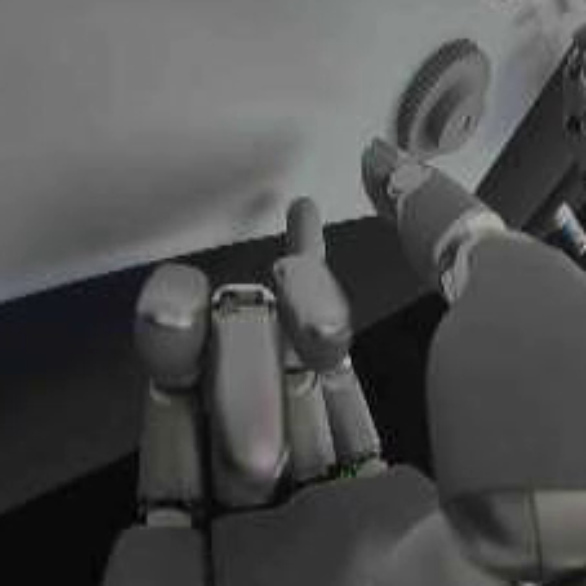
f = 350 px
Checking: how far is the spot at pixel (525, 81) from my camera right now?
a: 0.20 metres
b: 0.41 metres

a

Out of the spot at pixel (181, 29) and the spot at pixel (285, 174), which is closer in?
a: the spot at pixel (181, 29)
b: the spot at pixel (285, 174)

a

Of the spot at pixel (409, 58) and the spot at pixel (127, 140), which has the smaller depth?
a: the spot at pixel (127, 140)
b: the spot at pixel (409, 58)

a

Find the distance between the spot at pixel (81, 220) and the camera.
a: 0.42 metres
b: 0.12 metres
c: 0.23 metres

b

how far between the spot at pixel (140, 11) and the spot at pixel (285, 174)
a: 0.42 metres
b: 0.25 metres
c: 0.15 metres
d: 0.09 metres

d

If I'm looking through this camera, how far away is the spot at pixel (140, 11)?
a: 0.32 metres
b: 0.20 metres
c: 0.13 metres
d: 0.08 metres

d

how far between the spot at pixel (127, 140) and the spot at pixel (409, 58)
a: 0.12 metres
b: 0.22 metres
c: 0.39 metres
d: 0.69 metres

a

